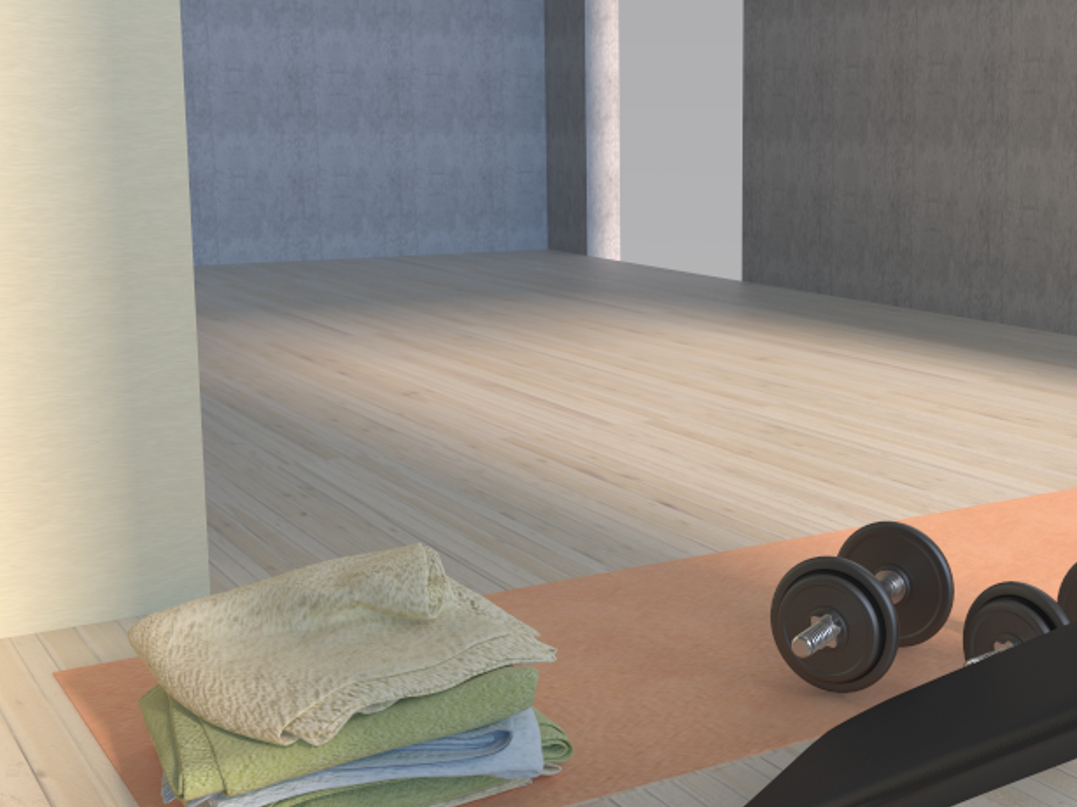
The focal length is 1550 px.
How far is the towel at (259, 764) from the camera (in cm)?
168.8
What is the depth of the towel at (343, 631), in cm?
170.5
